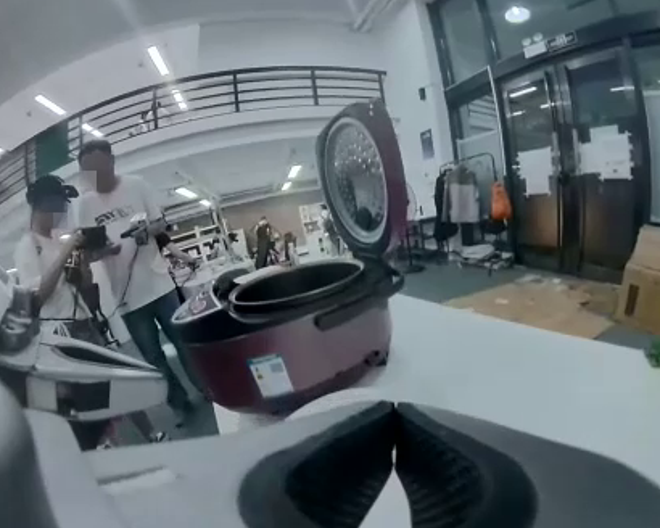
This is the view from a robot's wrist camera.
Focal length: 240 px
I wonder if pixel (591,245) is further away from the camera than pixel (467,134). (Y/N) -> N
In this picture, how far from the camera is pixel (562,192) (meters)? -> 1.86
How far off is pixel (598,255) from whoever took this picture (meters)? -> 1.59
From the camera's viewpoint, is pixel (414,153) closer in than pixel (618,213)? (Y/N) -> N
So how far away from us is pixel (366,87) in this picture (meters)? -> 4.04
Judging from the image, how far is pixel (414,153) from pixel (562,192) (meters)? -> 2.51
